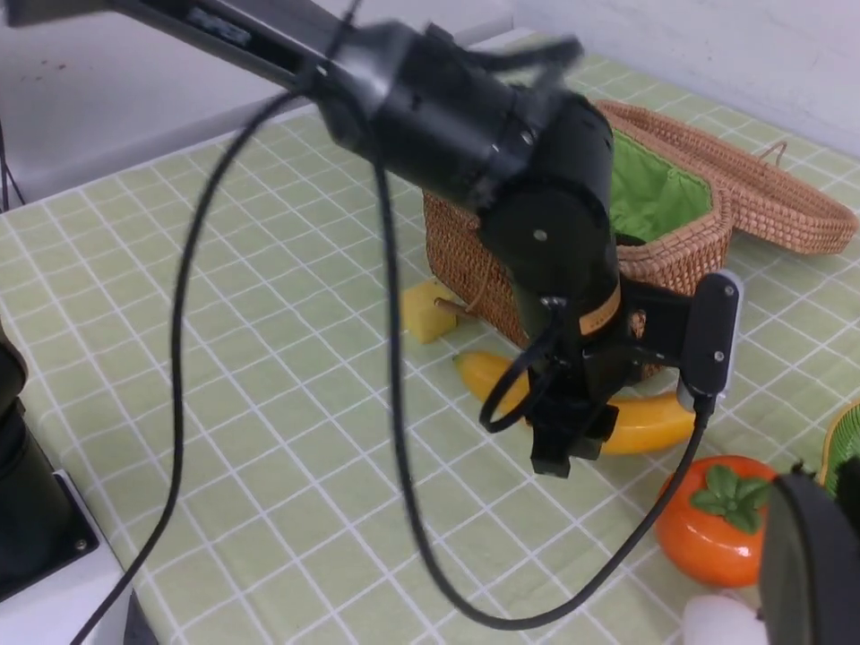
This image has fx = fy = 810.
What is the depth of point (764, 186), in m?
0.728
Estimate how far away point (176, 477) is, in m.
0.580
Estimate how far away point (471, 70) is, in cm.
35.1
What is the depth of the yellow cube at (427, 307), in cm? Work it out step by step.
Actual size ≈ 4.7 cm
Edge pixels: (416, 284), (440, 336)
Apparent size = √((440 − 416)² + (336 − 284)²) = 57 px
Depth = focal length × actual size ÷ apparent size = 810 × 4.7 ÷ 57 = 66.8 cm
